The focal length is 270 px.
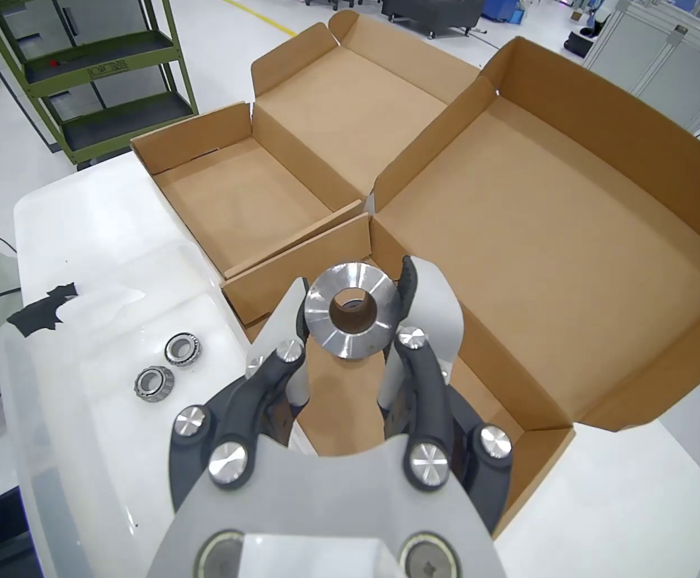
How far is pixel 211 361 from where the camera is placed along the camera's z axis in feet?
0.996

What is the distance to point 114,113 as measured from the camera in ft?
3.874

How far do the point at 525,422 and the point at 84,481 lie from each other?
45.3 cm

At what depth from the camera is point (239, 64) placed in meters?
1.698

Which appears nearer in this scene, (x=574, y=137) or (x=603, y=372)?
(x=603, y=372)

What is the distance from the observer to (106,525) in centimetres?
22.2

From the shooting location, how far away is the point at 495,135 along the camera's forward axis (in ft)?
0.930

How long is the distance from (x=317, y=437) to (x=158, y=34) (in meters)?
1.690

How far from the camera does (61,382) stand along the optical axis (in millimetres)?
272

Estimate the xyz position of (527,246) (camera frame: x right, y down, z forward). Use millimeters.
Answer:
(176, -42, 263)

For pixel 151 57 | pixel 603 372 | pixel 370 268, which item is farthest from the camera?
pixel 151 57

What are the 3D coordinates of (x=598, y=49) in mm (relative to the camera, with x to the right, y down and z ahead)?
(1645, -1570, 1520)

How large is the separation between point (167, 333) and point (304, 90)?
437 millimetres

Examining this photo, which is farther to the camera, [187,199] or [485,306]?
[187,199]

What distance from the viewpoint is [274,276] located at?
0.303 metres

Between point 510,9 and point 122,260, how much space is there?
4472 mm

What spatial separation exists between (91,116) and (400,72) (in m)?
1.640

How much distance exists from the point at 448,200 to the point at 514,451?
275mm

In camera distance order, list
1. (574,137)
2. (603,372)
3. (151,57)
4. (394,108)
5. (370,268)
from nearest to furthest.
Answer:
(370,268) → (603,372) → (574,137) → (394,108) → (151,57)

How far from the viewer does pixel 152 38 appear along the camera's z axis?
0.998m

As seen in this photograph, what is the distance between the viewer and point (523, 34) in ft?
8.931

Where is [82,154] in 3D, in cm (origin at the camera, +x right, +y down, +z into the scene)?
(-119.8, -59.8, 105.0)

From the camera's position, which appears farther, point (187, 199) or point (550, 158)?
point (187, 199)
